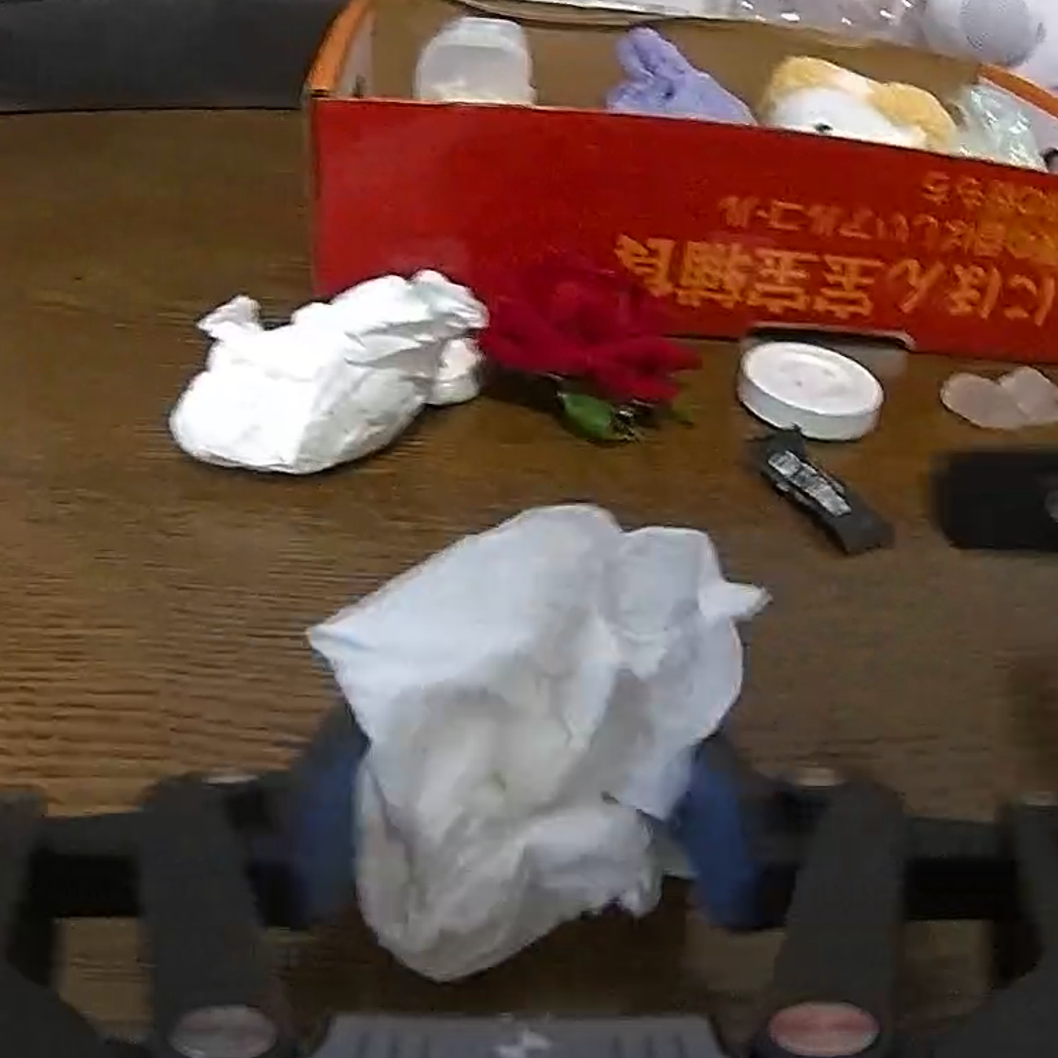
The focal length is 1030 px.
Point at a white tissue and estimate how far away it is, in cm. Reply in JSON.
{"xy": [535, 686], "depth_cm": 12.6}
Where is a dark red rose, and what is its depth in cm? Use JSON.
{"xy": [566, 319], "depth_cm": 25.8}
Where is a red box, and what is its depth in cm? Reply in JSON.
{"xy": [749, 227], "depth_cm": 29.0}
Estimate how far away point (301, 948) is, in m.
0.14
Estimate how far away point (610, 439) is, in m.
0.26
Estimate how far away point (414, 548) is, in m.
0.22
